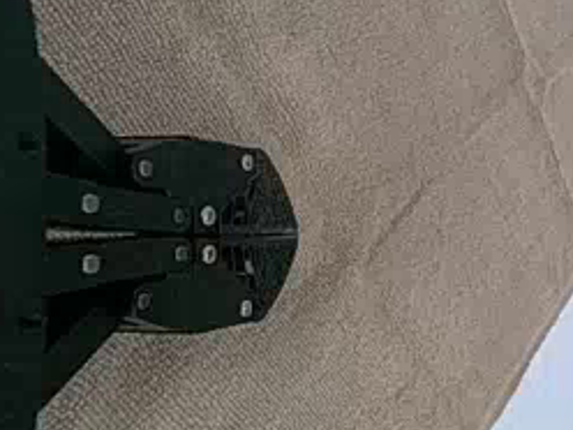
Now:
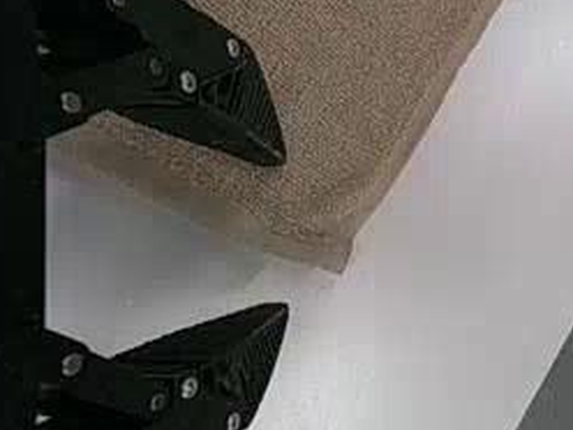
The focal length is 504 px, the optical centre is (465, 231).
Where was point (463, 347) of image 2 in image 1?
out of view
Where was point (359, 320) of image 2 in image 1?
out of view
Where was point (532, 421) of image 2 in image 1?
out of view
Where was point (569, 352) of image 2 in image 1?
out of view
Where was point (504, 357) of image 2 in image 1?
out of view
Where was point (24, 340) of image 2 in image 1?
on the gripper
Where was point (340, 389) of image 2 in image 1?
out of view
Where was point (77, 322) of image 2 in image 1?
out of view
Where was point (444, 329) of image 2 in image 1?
out of view
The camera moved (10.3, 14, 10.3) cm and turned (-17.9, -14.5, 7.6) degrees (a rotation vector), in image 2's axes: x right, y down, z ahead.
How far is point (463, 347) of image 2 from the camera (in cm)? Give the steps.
Same point in image 1: out of view, so can't triangulate
Depth ~ 27.4 cm
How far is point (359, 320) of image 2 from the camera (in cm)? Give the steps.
Same point in image 1: out of view, so can't triangulate
Depth ~ 23.4 cm
